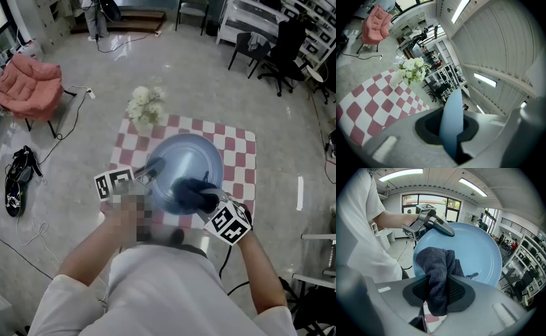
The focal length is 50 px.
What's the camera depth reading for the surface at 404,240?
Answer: 2.60 meters.
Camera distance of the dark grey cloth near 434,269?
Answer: 0.09 meters.
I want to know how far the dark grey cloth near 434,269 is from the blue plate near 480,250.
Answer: 0.17 meters.
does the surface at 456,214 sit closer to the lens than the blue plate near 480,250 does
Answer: Nope.
